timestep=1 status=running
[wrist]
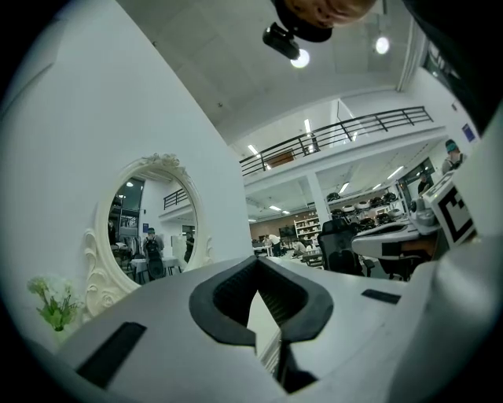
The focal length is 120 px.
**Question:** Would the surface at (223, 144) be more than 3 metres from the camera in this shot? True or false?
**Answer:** false

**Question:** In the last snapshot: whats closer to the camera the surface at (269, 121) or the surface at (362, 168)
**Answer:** That's the surface at (362, 168).

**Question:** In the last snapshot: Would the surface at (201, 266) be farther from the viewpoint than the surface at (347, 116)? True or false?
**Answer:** false

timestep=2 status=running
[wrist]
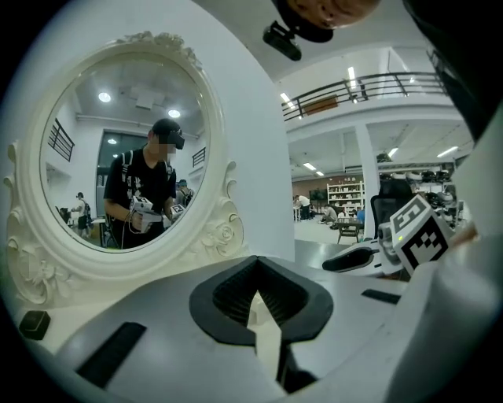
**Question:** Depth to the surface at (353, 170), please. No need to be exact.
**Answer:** That's 4.5 metres.

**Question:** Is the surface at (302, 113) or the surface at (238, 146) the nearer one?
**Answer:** The nearer one is the surface at (238, 146).

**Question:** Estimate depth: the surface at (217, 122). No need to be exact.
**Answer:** The camera is 0.3 metres from the surface at (217, 122).

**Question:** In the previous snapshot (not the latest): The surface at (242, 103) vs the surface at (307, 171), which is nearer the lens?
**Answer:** The surface at (307, 171), I think.

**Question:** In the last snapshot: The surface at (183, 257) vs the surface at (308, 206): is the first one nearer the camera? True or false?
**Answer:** true

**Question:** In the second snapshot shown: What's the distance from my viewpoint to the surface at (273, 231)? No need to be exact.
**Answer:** I'd say 0.6 metres.

